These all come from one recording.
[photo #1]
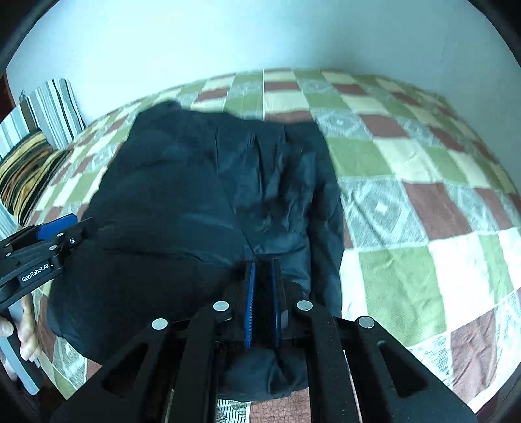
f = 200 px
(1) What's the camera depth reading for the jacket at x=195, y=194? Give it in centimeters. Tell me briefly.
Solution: 14.3 cm, roughly.
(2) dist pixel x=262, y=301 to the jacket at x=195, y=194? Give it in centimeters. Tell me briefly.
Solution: Somewhere around 8.9 cm.
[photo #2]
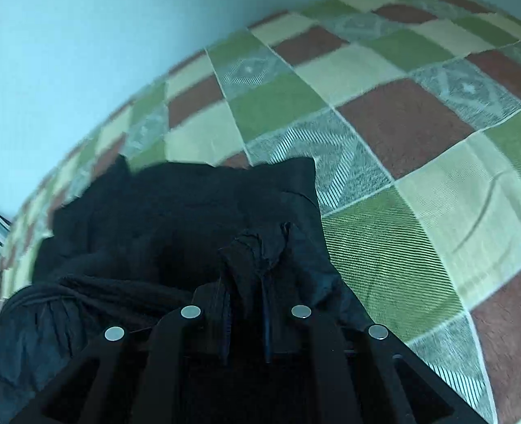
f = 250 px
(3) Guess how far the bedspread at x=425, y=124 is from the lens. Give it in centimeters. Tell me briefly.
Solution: It's roughly 18.2 cm from the lens.
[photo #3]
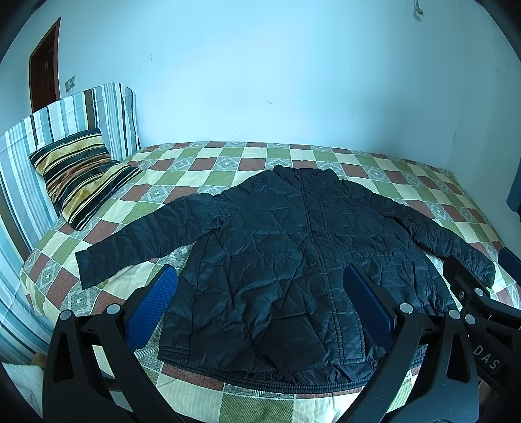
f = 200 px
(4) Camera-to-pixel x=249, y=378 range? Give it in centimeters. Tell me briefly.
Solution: I'd say 20.2 cm.
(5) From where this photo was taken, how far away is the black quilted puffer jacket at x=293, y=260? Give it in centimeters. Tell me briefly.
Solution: 36.4 cm, roughly.
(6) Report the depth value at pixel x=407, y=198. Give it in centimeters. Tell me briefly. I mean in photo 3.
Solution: Roughly 58.2 cm.
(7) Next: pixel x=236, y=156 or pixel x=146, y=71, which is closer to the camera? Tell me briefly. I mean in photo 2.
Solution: That would be pixel x=236, y=156.
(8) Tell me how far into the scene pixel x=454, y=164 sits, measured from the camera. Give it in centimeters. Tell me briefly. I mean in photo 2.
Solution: Close to 15.5 cm.
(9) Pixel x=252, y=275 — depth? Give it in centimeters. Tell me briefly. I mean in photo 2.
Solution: It's roughly 10.9 cm from the lens.
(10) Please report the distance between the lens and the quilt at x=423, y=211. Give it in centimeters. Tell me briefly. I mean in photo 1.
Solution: The quilt at x=423, y=211 sits about 20.2 cm away.
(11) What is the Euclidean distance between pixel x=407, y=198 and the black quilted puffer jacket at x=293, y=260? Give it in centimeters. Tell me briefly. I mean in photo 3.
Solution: ~53.7 cm
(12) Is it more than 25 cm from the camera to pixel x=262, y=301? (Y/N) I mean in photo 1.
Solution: N
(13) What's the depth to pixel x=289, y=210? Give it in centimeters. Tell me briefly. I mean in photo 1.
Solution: Estimated at 15.4 cm.
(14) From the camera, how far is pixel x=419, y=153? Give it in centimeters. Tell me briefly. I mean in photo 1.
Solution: 27.2 cm from the camera.
